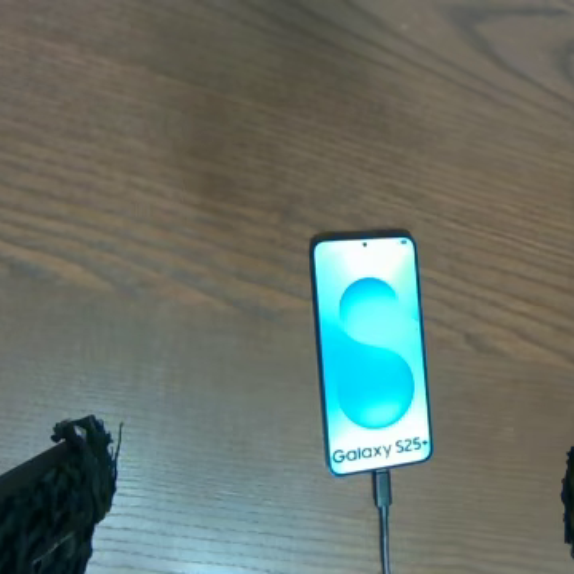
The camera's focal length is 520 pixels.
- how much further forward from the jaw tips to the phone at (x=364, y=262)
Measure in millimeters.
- 256 millimeters
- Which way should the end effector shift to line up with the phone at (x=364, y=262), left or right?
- right
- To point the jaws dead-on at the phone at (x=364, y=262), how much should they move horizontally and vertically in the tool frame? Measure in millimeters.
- right 17 millimeters, down 68 millimeters
